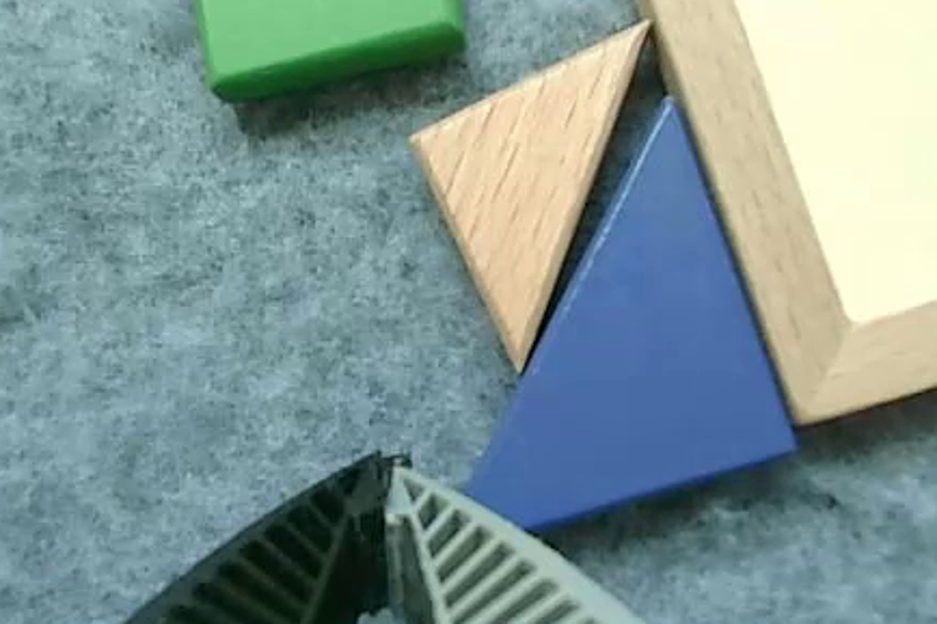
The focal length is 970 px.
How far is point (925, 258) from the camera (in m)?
0.12
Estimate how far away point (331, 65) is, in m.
0.13
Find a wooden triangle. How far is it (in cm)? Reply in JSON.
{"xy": [510, 163], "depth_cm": 12.5}
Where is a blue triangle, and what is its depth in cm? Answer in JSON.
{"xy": [648, 394], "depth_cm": 12.0}
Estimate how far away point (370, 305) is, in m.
0.14
